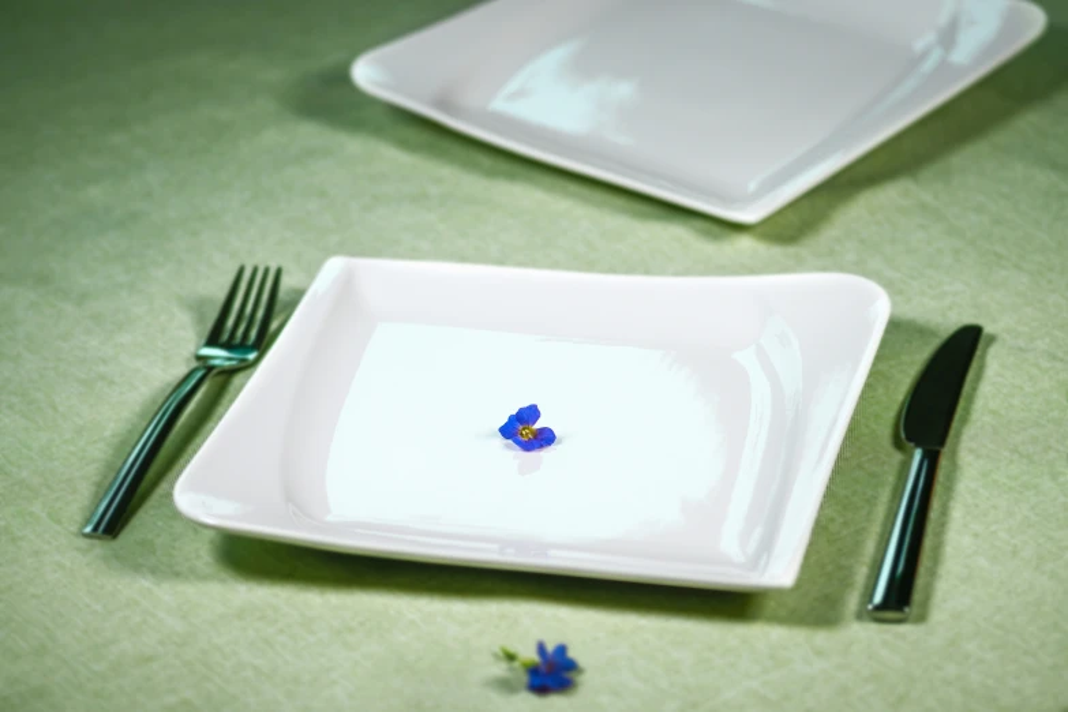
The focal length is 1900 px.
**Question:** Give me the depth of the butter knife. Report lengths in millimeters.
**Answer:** 700 mm

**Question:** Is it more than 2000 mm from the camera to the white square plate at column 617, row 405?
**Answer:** no

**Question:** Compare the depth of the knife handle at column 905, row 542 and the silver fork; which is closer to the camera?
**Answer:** the knife handle

